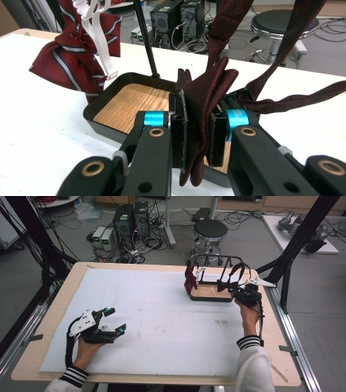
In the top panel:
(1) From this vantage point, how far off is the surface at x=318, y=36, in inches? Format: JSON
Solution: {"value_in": 62.8}
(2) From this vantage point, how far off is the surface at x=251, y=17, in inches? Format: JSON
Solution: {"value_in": 79.7}
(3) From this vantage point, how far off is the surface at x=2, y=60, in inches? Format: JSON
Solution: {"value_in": 16.4}
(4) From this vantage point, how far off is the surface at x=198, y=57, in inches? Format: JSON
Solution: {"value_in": 13.8}
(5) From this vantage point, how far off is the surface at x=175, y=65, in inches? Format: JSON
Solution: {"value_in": 12.9}
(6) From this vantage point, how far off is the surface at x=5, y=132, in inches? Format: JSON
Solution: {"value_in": 9.9}
